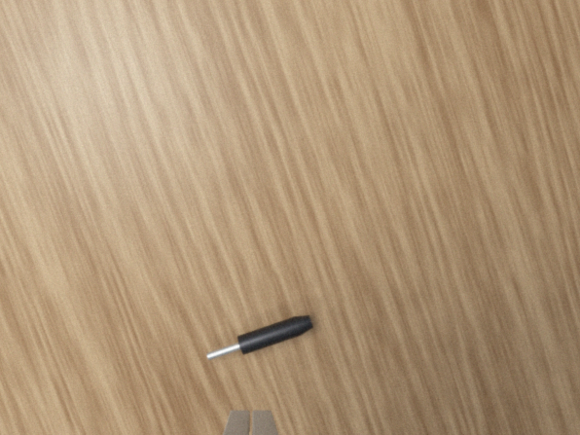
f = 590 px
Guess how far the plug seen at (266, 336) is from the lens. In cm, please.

29.4 centimetres.

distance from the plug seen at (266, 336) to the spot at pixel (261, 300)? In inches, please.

0.7 inches.

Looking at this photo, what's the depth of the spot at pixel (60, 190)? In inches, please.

11.5 inches.

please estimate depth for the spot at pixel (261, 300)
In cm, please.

30.2 centimetres.

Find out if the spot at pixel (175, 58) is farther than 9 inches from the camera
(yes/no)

Yes.

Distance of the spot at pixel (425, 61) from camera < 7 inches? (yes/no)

No.

